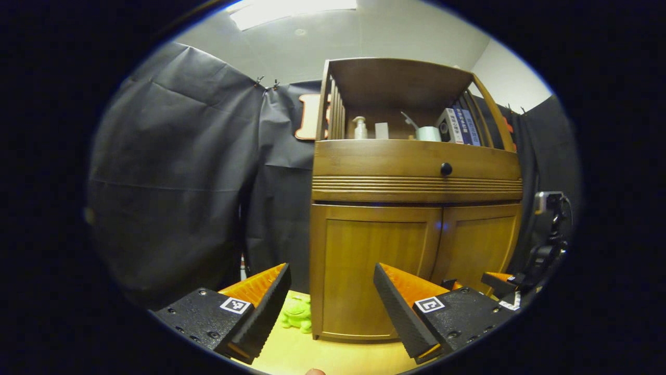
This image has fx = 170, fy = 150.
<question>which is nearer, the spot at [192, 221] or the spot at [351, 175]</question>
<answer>spot at [351, 175]</answer>
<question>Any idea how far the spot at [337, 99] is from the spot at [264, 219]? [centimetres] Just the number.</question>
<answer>67.5</answer>
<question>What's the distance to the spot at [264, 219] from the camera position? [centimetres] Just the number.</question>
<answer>67.6</answer>
